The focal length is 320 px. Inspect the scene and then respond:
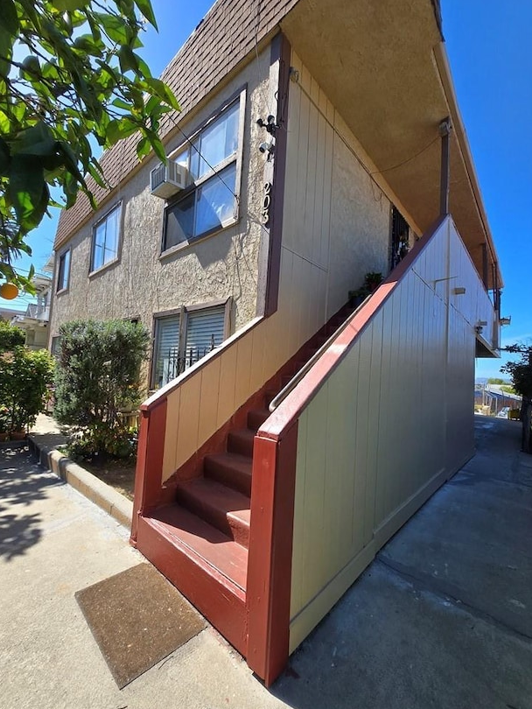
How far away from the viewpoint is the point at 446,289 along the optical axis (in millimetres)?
5443

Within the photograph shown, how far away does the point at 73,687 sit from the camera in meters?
1.65

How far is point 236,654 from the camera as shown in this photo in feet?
6.28

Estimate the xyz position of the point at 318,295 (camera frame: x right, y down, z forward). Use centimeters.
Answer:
(83, -93, 512)

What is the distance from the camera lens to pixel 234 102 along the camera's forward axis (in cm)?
493

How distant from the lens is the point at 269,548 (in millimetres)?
1762

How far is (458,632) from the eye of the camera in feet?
7.23

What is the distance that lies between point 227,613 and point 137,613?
2.18 ft

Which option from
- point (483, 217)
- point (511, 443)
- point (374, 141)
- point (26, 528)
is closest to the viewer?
point (26, 528)

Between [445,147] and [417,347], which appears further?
[445,147]

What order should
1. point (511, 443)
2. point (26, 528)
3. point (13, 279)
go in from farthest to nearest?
point (511, 443)
point (26, 528)
point (13, 279)

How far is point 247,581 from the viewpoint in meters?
1.88

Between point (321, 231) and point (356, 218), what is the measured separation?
4.66ft

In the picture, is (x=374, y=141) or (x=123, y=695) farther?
(x=374, y=141)

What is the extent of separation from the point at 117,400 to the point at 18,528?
2019 mm

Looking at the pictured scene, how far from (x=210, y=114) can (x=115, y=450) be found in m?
5.62

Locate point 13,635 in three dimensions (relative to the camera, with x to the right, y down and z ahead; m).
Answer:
(-1.54, 1.72, 1.95)

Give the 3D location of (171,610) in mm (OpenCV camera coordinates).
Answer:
(-657, 1768, 2220)

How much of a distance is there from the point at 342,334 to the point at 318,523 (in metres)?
1.40

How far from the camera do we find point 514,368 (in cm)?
1182

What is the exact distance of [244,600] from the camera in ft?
6.20

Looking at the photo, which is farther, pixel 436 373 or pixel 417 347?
pixel 436 373

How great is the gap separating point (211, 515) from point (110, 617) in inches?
37.5
